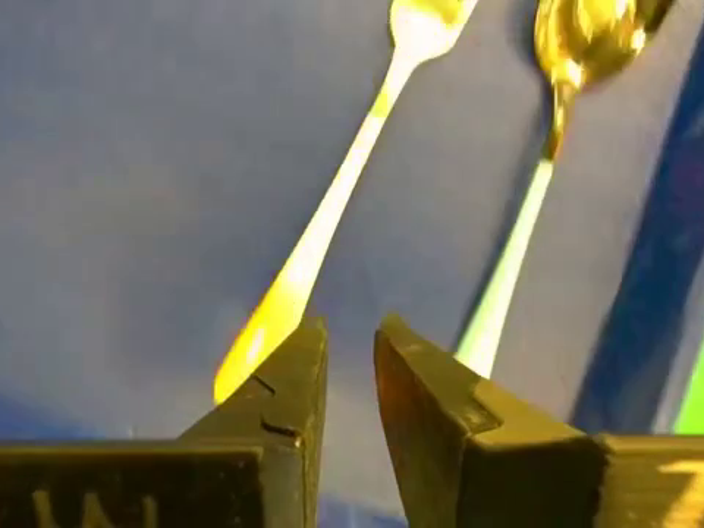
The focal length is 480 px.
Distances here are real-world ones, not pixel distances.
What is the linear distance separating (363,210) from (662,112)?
10.9 cm

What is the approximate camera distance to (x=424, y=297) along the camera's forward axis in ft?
0.561

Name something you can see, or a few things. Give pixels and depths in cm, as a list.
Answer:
- orange-handled fork (332, 191): 17.0 cm
- blue-handled spoon (537, 191): 17.3 cm

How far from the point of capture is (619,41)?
172 mm

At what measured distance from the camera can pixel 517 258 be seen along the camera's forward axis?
173 mm

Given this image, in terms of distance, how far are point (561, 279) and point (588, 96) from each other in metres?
0.065

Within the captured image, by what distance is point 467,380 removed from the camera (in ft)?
0.243

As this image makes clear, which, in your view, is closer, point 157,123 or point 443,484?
point 443,484

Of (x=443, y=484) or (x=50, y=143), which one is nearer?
(x=443, y=484)

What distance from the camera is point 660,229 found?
173 mm

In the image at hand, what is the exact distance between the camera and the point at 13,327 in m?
0.170

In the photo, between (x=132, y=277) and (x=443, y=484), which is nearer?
(x=443, y=484)

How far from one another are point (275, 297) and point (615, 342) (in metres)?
0.121

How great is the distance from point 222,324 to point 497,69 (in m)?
0.133

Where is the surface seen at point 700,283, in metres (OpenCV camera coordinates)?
(0.117, 0.007, 0.170)

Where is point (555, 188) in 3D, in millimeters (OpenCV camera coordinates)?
(71, -27, 173)

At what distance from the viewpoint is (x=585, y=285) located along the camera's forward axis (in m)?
0.175

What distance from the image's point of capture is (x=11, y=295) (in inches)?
6.70
